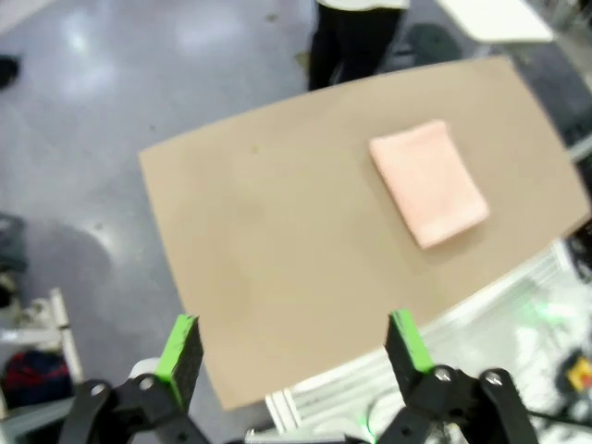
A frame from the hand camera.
(1) How far into the scene is pixel (x=239, y=120), counting from the camera? Roughly is fine.
Solution: 30 in
(2) How far into the scene is pixel (x=405, y=199), counting from the camera? Roughly is fine.
Solution: 27 in
(3) How far into the scene is the pink towel located at (x=428, y=181), counting from the camera? Roughly is fine.
Solution: 27 in
(4) How far into the scene is pixel (x=499, y=36), counting from the camera? Roughly is fine.
Solution: 37 in
